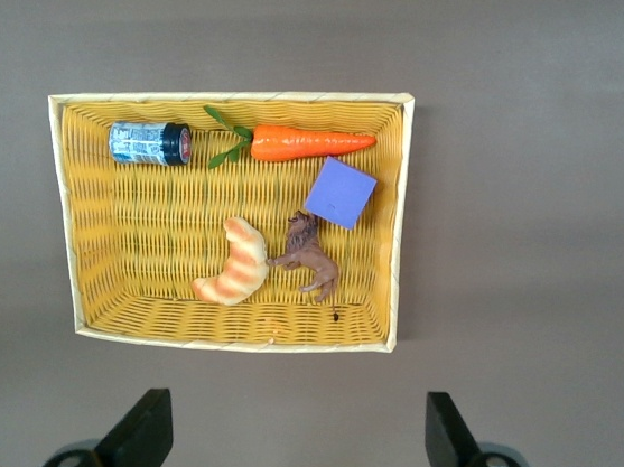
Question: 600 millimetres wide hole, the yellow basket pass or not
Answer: Yes.

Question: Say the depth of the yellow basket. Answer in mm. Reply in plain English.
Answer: 495 millimetres from the camera.

